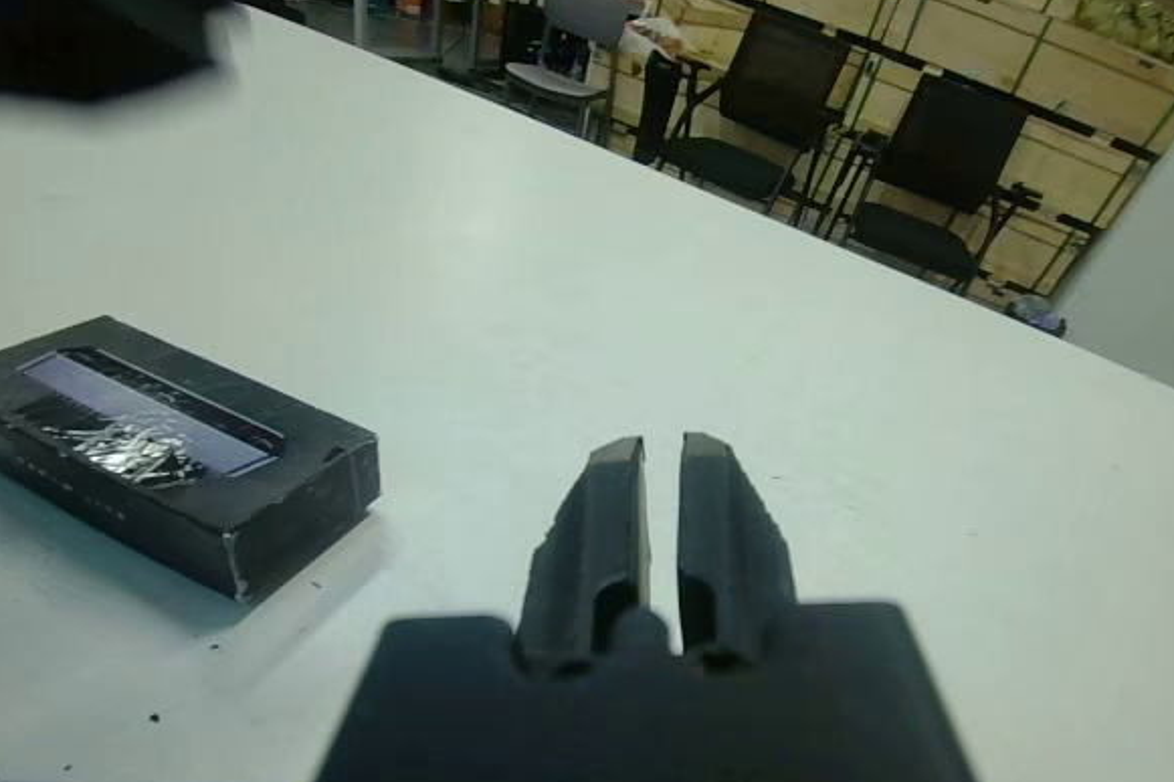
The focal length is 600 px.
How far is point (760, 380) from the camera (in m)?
0.353
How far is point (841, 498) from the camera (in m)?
0.287
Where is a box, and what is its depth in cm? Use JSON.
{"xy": [190, 461], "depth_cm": 16.9}
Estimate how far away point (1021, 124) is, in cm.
247.7
